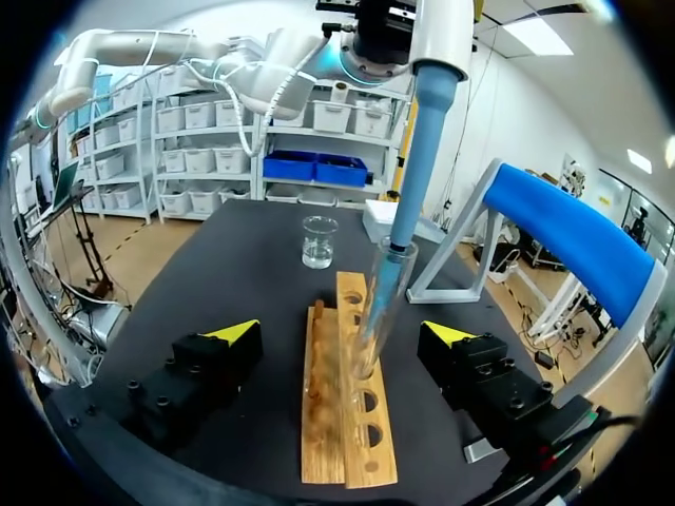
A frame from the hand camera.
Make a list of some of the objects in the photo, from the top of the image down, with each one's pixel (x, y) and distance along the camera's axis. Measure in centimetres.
- white box: [201, 115]; 139.7 cm
- white storage bin: [328, 116]; 143.6 cm
- white storage bin: [371, 119]; 151.2 cm
- white storage bin: [230, 159]; 160.0 cm
- white storage bin: [200, 160]; 157.6 cm
- white storage bin: [174, 161]; 159.5 cm
- blue plastic bin: [284, 164]; 161.5 cm
- blue plastic bin: [332, 169]; 165.6 cm
- white metal shelf: [378, 188]; 185.9 cm
- white storage bin: [278, 193]; 202.9 cm
- white storage bin: [205, 198]; 177.0 cm
- white storage bin: [175, 200]; 167.7 cm

